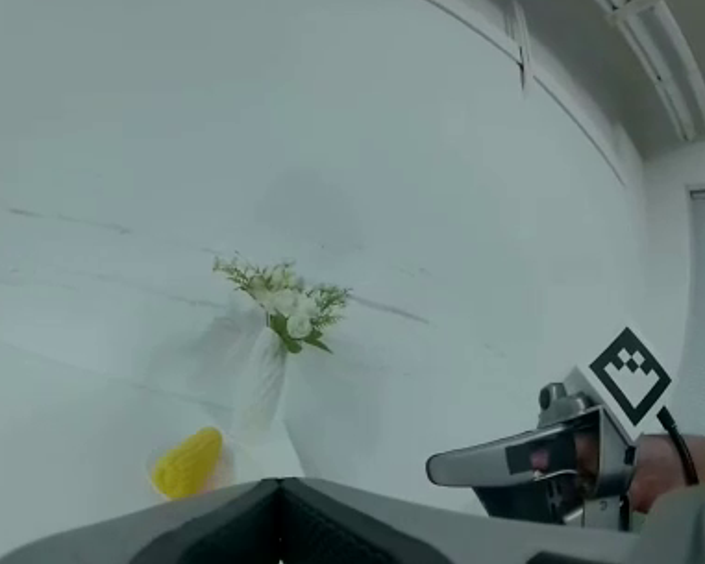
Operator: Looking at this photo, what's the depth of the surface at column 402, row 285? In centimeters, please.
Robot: Roughly 70.2cm.
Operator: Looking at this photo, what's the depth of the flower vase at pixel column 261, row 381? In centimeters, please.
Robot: Roughly 41.0cm.
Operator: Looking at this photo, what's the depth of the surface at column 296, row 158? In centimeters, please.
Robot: Roughly 61.3cm.
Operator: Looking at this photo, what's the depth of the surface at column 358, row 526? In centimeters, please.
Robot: Roughly 6.1cm.
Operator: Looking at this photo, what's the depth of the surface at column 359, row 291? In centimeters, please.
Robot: Roughly 65.6cm.
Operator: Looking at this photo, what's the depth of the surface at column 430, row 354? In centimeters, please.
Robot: Roughly 73.3cm.
